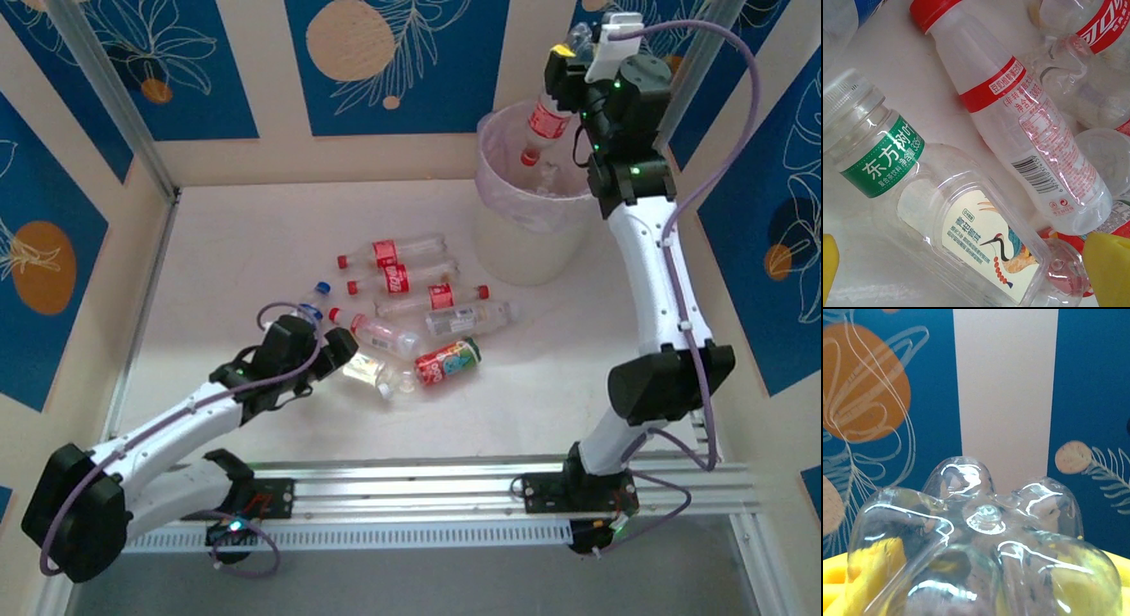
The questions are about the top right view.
finger-to-red-capped bottle at (1026, 128) gap - 3.7 inches
